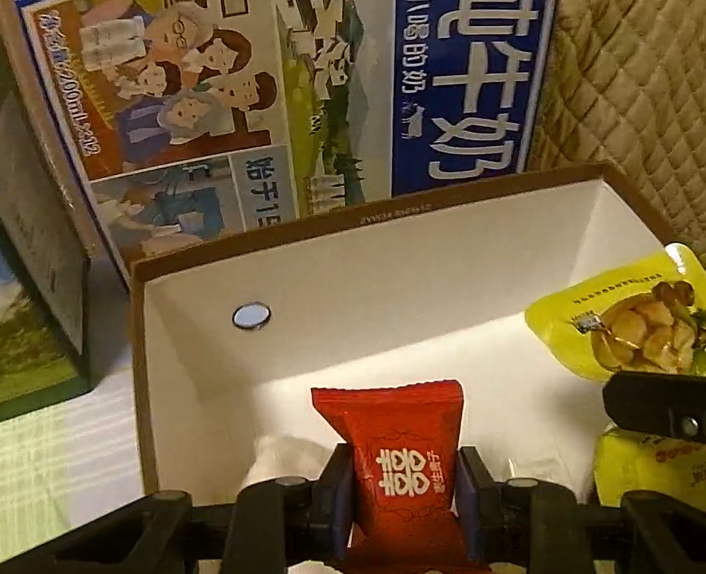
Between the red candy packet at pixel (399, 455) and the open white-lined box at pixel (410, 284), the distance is 16.3 centimetres.
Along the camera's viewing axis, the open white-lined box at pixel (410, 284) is 29.3 centimetres out.
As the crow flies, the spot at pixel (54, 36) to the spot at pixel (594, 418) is 35.8 centimetres.
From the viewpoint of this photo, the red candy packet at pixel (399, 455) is 13.7 centimetres away.
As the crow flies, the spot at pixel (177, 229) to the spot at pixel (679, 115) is 45.2 centimetres.
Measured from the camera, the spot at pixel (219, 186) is 31.5 centimetres away.
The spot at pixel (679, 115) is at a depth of 44.8 centimetres.
